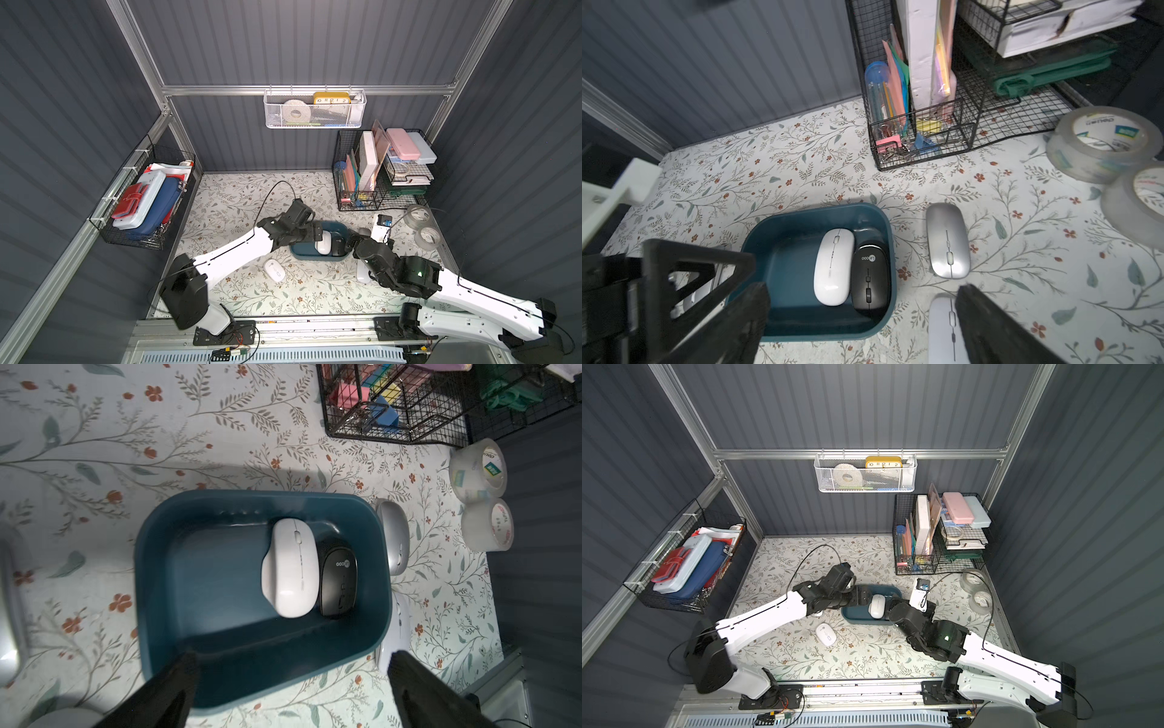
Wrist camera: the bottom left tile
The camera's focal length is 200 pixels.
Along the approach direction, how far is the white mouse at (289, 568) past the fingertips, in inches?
4.9
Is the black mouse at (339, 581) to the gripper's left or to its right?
right
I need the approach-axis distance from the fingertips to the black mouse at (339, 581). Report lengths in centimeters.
14.1
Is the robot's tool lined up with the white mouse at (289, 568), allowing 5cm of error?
yes
